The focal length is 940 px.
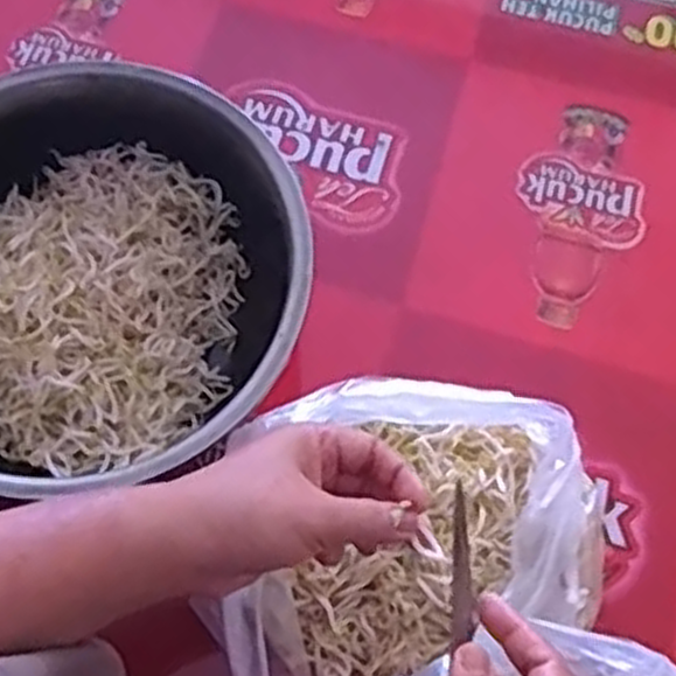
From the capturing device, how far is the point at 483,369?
68.1cm

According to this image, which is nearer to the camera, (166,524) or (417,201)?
(166,524)

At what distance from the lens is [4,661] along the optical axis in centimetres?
37.5

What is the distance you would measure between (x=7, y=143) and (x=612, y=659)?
49.7cm

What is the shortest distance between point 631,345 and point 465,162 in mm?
186

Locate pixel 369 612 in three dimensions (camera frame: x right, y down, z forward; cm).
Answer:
(1.8, 16.5, 58.5)

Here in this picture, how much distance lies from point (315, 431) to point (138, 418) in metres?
0.191

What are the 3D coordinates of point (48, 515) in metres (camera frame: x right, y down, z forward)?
(-0.125, 0.076, 0.403)

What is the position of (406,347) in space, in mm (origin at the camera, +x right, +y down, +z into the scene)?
(49, 6, 681)

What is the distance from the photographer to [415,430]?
62.1cm

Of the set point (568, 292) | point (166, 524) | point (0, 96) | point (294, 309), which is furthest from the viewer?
point (568, 292)

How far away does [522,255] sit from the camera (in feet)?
2.333

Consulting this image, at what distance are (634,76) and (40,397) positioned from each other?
1.774 feet

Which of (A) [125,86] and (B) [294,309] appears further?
(A) [125,86]

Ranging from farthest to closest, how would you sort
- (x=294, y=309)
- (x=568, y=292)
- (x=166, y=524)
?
(x=568, y=292), (x=294, y=309), (x=166, y=524)

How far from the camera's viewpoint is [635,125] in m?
0.763

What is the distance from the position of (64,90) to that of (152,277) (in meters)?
0.145

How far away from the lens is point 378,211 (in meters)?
0.721

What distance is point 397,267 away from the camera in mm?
702

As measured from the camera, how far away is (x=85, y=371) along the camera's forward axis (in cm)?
61.7

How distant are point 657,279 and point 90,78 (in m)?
0.437

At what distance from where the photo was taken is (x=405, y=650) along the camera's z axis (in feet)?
1.888
